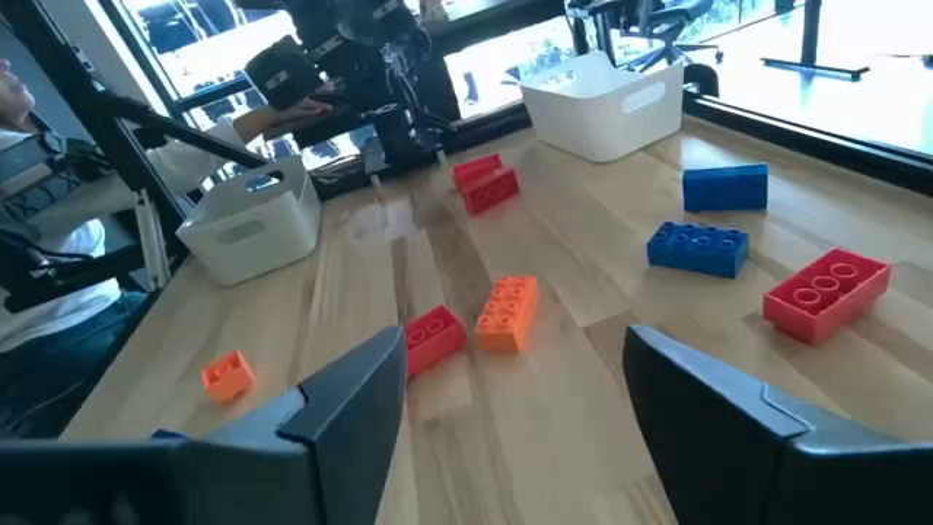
Horizontally in the photo, is the path from the orange block at (510, 308) to the blue block at (688, 247) to the right or to the left?
Right.
moving the gripper 50 centimeters forward: do the fingertips end up past the orange block at (510, 308)? Answer yes or no.
Yes.
